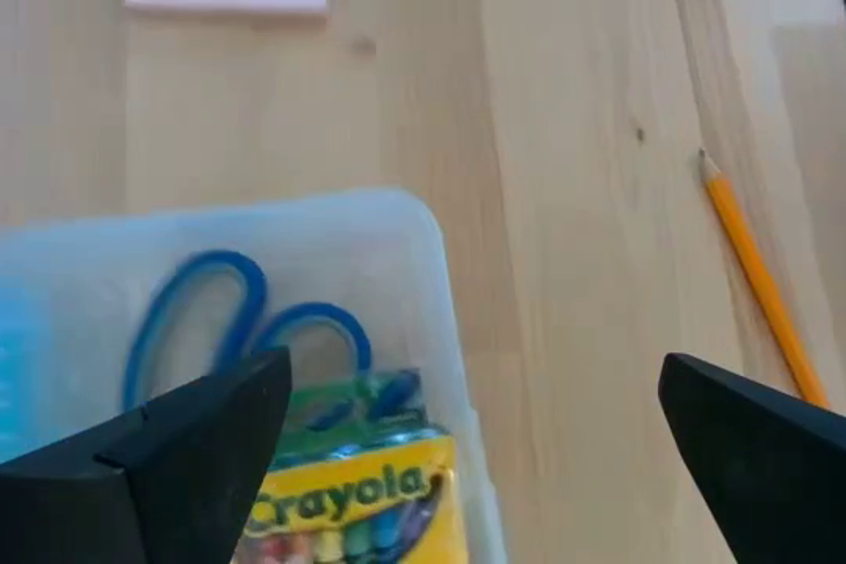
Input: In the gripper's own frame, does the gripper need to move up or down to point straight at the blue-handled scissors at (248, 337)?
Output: Go down.
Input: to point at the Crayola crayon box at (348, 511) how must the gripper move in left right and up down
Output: Left by 3 centimeters, down by 5 centimeters.
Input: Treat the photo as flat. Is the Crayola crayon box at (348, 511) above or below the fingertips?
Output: In the photo, the Crayola crayon box at (348, 511) is below the fingertips.
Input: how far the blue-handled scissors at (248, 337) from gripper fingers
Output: 10 centimeters.
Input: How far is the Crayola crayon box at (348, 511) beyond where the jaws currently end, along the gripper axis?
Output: 1 centimeter.
